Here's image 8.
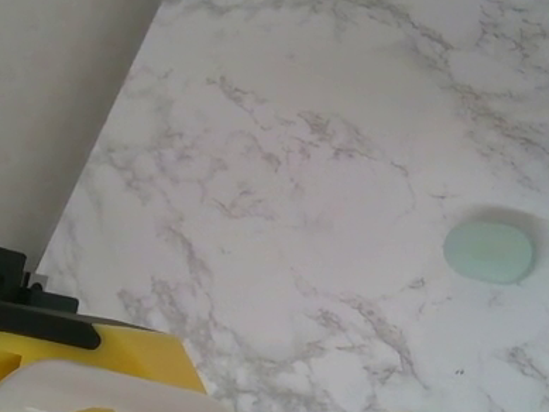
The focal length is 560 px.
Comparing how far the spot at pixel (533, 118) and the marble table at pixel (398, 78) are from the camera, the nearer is the spot at pixel (533, 118).
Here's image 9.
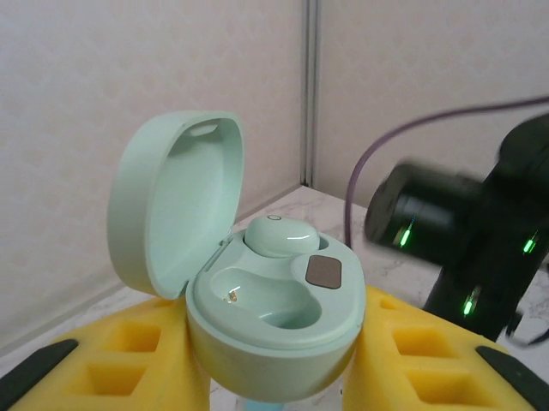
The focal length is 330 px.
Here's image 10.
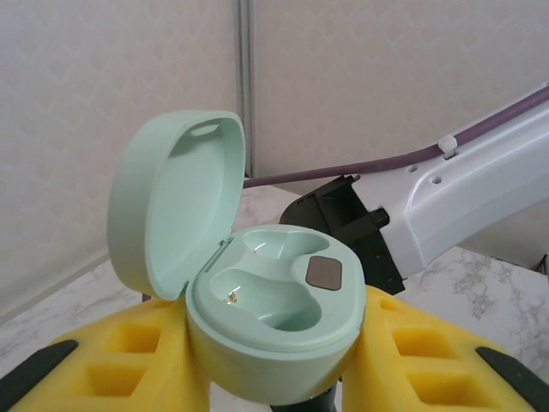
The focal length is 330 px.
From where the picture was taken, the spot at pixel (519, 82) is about 56.5 cm away.
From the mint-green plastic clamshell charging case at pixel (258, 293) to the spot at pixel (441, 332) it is 3.9 cm.
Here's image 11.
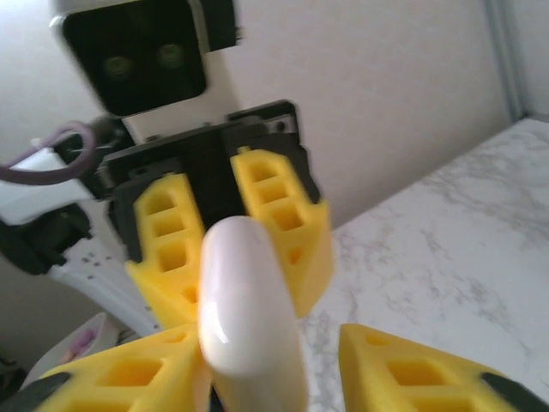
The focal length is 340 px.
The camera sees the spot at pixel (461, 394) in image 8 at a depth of 40.1 cm.
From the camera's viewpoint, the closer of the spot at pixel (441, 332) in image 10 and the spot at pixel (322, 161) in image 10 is the spot at pixel (441, 332) in image 10.
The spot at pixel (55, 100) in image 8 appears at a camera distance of 72.3 cm.
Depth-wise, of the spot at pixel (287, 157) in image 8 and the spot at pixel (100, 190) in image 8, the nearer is the spot at pixel (287, 157) in image 8.
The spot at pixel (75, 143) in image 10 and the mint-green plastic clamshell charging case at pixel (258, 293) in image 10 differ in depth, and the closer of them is the mint-green plastic clamshell charging case at pixel (258, 293) in image 10.
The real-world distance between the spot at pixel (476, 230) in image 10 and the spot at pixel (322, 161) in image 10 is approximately 66.0 cm.
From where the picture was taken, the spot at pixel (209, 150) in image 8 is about 60.0 cm away.
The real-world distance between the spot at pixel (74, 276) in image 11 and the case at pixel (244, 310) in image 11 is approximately 44.1 cm.
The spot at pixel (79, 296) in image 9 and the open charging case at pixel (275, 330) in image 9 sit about 64.1 cm from each other.
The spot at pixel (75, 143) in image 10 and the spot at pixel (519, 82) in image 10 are 75.3 cm apart.
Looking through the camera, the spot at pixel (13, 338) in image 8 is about 12.5 cm away.
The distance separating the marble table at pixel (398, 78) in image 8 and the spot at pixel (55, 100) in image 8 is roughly 45.8 cm.
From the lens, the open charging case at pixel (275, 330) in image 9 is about 6.0 cm away.
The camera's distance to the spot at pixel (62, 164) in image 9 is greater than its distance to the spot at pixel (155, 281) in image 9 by 43.0 cm.
